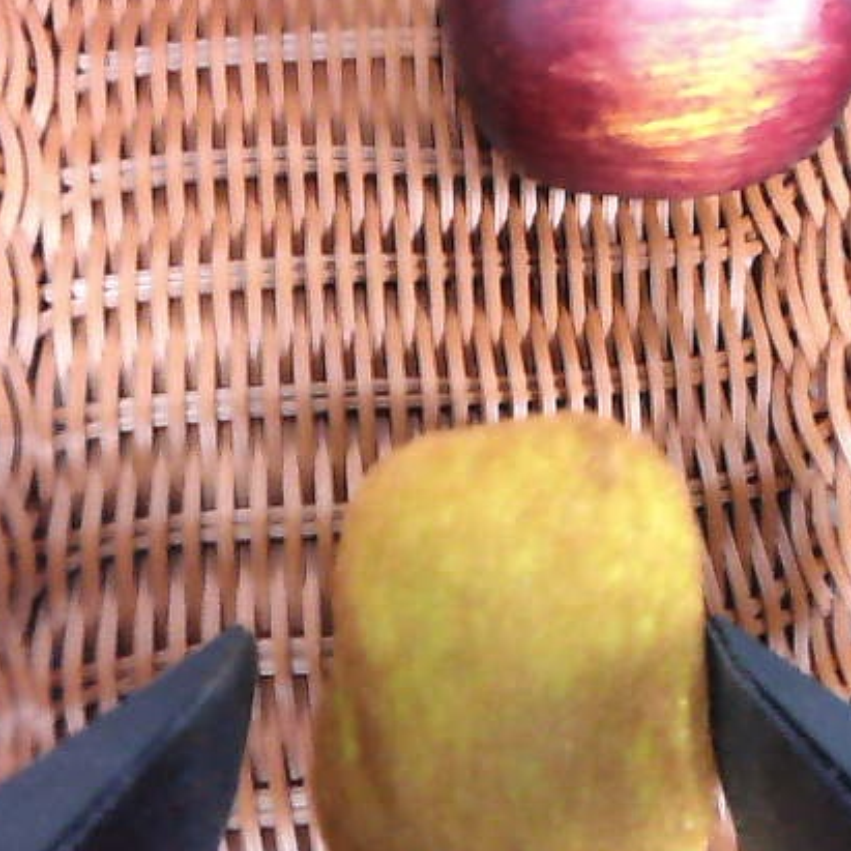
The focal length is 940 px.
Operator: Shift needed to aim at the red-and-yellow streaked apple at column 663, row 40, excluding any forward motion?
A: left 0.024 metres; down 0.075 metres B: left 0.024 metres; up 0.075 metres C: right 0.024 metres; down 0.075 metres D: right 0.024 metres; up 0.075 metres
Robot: D: right 0.024 metres; up 0.075 metres
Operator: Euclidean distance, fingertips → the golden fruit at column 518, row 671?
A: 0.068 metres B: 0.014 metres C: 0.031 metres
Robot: B: 0.014 metres
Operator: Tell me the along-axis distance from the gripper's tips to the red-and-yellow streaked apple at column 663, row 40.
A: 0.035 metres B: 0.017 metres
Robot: A: 0.035 metres
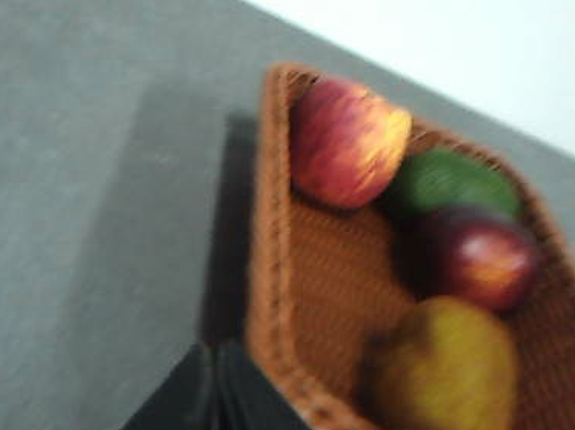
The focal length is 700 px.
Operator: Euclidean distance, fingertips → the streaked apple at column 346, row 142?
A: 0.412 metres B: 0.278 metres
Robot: B: 0.278 metres
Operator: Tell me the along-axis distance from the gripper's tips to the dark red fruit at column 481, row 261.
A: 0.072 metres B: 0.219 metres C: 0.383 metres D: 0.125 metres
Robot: B: 0.219 metres
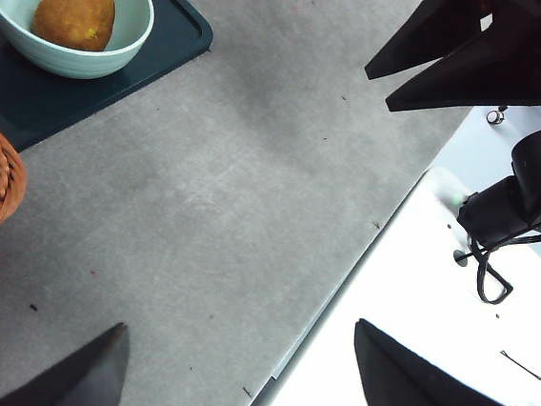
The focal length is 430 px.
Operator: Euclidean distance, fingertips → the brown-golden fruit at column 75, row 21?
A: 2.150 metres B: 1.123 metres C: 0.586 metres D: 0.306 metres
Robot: D: 0.306 metres
